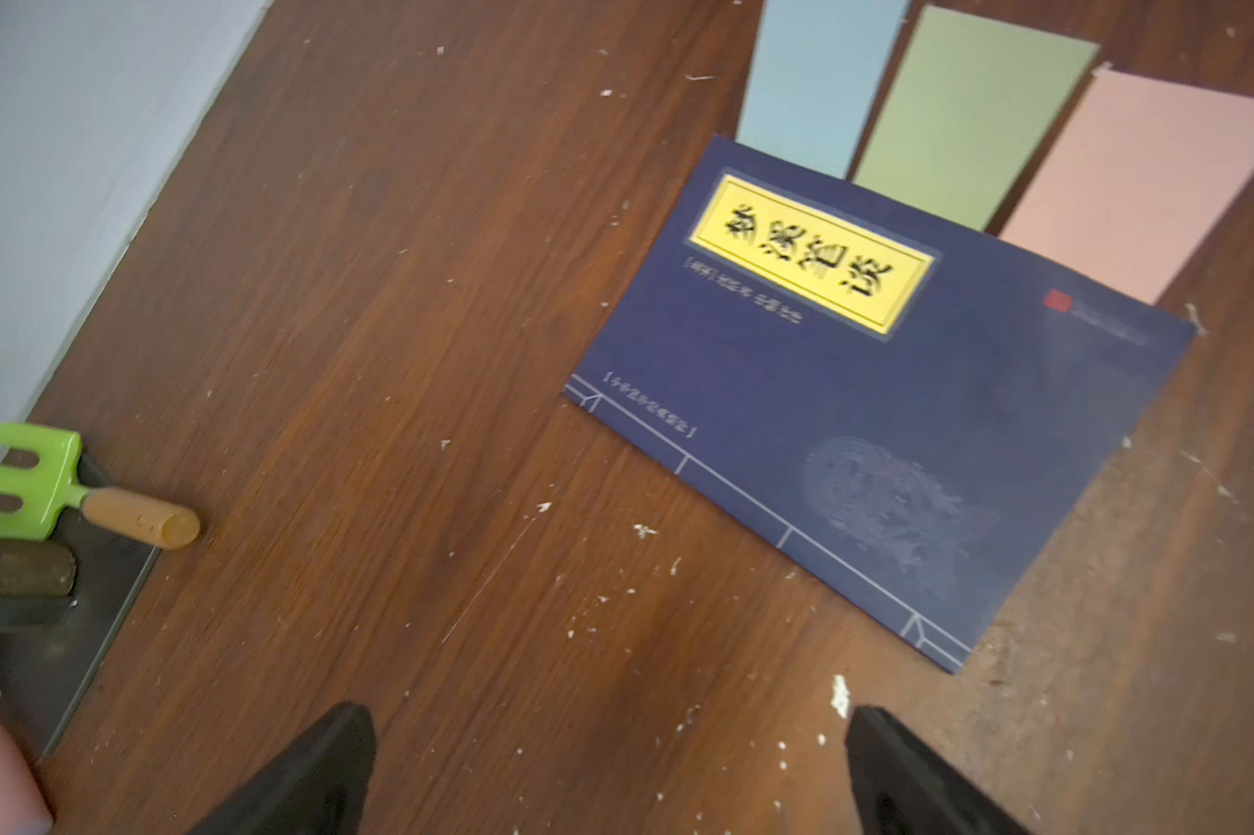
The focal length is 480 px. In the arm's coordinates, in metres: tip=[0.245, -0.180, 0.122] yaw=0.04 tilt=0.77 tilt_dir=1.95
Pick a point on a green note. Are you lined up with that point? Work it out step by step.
Green note: pixel (987, 77)
Going straight down, the gripper lands at: (691, 628)
Error right in the image ≈ 0.135 m
Error up in the image ≈ 0.210 m
Image right, in the arm's axes = (cos(yaw), sin(yaw)) = (cos(0.04), sin(0.04)) = (0.999, 0.040)
Image up, in the arm's axes = (-sin(yaw), cos(yaw)) = (-0.040, 0.999)
Move = error right × image right + error up × image up = 0.135 × (0.999, 0.040) + 0.210 × (-0.040, 0.999) = (0.126, 0.215) m
Goal = tip + move = (0.245, -0.180) + (0.126, 0.215) = (0.371, 0.035) m
Length of the move = √(0.126² + 0.215²) = 0.249 m
Lined up (within 0.02 m)? 0.249 ≥ 0.02, so no
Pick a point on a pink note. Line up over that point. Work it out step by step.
Pink note: pixel (1158, 151)
Going straight down, the gripper lands at: (691, 628)
Error right in the image ≈ 0.183 m
Error up in the image ≈ 0.164 m
Image right, in the arm's axes = (cos(yaw), sin(yaw)) = (cos(0.04), sin(0.04)) = (0.999, 0.040)
Image up, in the arm's axes = (-sin(yaw), cos(yaw)) = (-0.040, 0.999)
Move = error right × image right + error up × image up = 0.183 × (0.999, 0.040) + 0.164 × (-0.040, 0.999) = (0.176, 0.171) m
Goal = tip + move = (0.245, -0.180) + (0.176, 0.171) = (0.421, -0.009) m
Length of the move = √(0.176² + 0.171²) = 0.245 m
Lined up before the move (within 0.02 m)? 0.245 ≥ 0.02, so no
